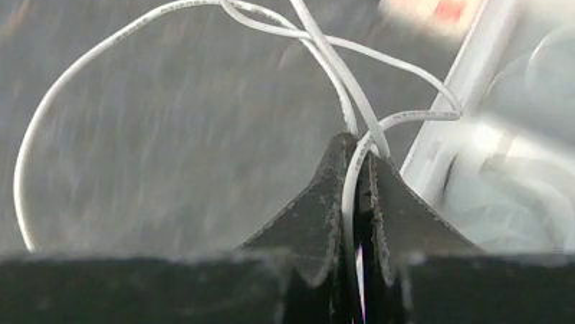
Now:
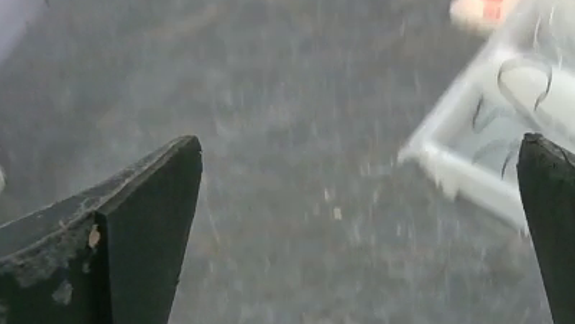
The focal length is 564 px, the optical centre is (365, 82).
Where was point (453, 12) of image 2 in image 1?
[387, 5]
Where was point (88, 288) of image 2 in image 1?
on the gripper
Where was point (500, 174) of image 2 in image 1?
hidden
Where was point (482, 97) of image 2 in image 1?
[451, 161]
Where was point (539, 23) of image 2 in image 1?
[523, 19]
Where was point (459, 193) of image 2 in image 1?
out of view
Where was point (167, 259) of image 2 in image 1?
on the gripper
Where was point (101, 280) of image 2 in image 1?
on the gripper
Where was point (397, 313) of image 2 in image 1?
out of view
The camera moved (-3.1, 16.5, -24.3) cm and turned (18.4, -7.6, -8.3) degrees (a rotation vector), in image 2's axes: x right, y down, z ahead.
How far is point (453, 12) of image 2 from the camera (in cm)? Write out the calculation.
Match in image 1: (387, 5)
Lens distortion: small
Corrected for the turn = (387, 5) rotated by (-18.4, 7.6, 8.3) degrees = (462, 197)
Parallax in y = 197 − 12 = 185 px
Pixels from centre = 197 − 82 = 115 px
Depth = (focal length × move down − pixels from centre × move ahead) ÷ parallax = (564 × 16.5 − 115 × (-24.3)) ÷ 185 = (9306 − (-2794.5)) ÷ 185 = 12100.5 ÷ 185 = 65.4 cm
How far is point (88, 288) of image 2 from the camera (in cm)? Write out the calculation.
Match in image 1: it moves with the camera, so can't triangulate
Depth ≈ 9.0 cm
